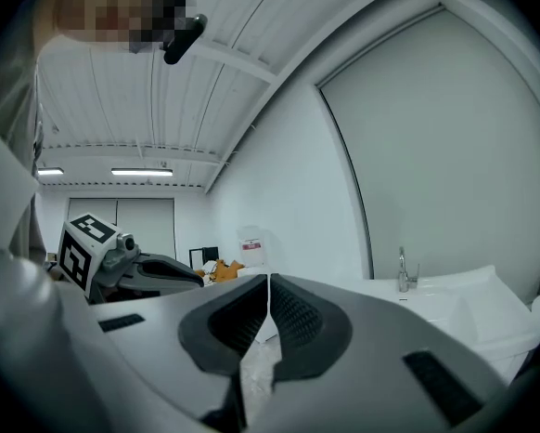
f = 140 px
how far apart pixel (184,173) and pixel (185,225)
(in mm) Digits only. 1480
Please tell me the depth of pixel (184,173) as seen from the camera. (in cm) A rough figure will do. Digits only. 294
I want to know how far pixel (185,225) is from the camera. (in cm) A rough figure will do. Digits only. 359
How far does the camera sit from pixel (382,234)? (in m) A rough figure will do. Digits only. 0.79
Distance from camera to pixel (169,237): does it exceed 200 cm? Yes.
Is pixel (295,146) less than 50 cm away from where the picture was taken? No.
